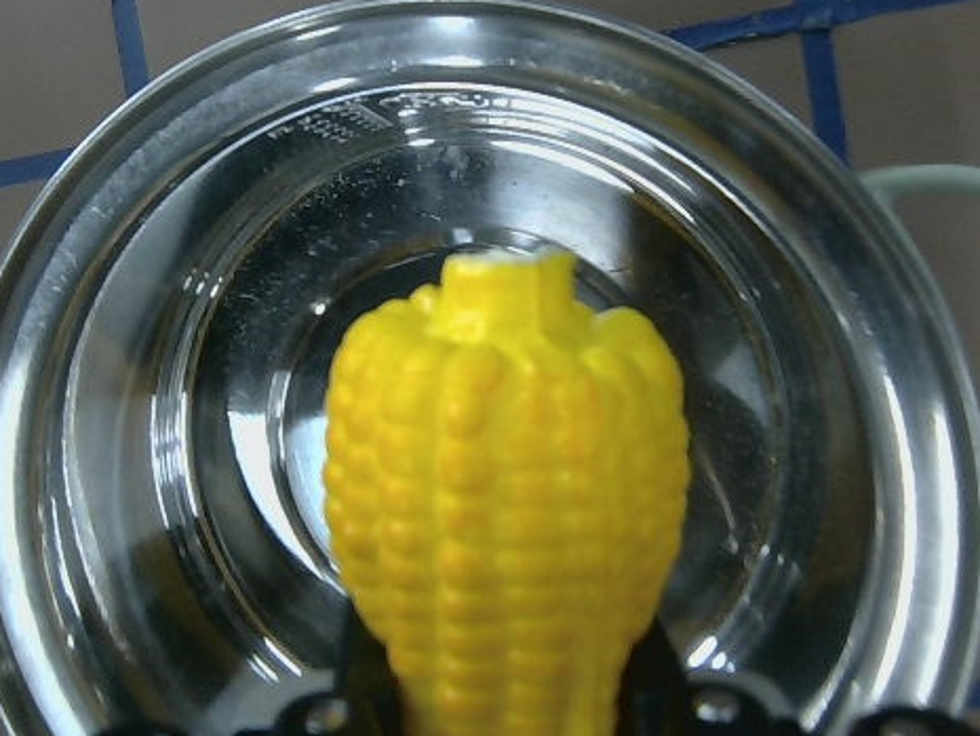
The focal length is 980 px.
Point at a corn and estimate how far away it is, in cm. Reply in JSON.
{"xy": [506, 429], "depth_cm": 11.5}
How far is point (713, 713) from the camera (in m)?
0.116
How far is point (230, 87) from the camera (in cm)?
23.3
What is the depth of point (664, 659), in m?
0.134
